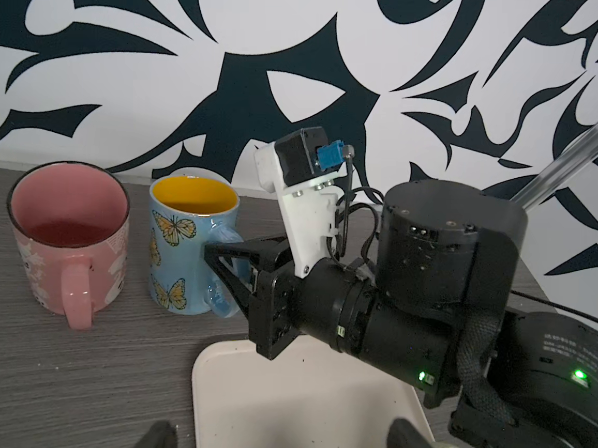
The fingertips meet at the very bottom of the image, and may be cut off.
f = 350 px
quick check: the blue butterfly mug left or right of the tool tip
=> left
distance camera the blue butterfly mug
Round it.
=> 30 cm
